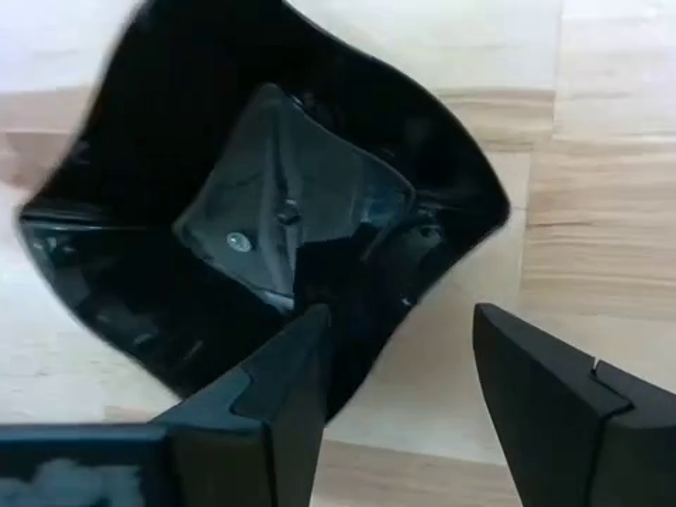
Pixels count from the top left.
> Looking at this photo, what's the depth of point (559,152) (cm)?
11.1 centimetres
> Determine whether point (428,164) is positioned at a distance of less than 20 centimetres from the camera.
Yes
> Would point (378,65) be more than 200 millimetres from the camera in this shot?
No
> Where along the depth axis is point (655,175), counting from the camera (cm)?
10.5 centimetres
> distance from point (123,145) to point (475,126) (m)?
0.088 metres
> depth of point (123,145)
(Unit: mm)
114 millimetres
